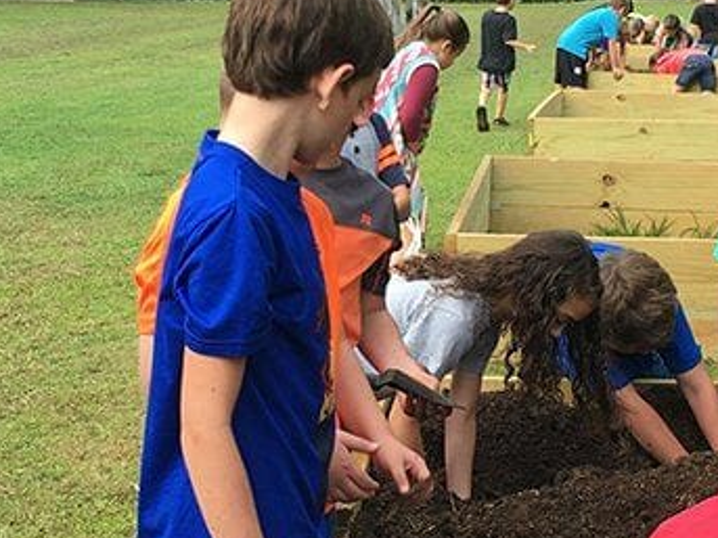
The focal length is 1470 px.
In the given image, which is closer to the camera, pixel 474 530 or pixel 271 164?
pixel 271 164

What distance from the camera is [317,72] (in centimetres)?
236

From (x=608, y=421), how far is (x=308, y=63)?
3.06m

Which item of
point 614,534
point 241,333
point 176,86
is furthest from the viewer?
point 176,86

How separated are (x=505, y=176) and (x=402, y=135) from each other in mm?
1883

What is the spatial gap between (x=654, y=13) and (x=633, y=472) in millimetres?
33605

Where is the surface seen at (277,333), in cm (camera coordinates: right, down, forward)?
(-13, 11, 241)

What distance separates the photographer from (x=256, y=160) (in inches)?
93.1

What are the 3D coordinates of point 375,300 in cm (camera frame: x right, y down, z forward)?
(5, 9, 425)

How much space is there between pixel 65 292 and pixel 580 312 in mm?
4324

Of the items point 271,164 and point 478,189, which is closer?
point 271,164

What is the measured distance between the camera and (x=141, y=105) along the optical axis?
56.3 feet

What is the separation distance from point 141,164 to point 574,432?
7930mm

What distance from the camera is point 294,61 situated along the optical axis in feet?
7.68

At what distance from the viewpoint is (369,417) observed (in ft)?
10.6

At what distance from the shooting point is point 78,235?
982 cm

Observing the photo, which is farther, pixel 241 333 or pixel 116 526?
pixel 116 526

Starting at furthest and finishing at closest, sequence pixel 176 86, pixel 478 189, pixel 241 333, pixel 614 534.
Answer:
pixel 176 86, pixel 478 189, pixel 614 534, pixel 241 333

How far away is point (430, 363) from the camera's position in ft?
15.8

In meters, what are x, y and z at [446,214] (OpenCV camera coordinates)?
(0.61, -0.38, 10.18)

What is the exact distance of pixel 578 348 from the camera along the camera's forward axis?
4863 mm

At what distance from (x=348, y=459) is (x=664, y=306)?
2.23 m

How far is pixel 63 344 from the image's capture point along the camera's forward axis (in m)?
7.21
